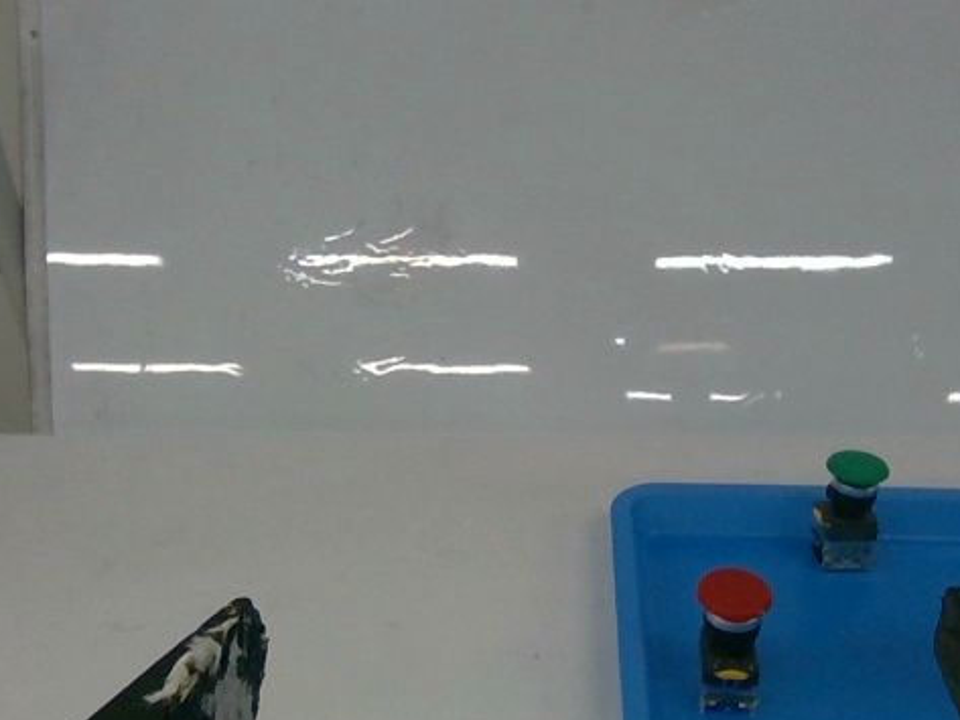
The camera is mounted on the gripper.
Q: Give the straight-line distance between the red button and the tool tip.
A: Roughly 33.0 cm.
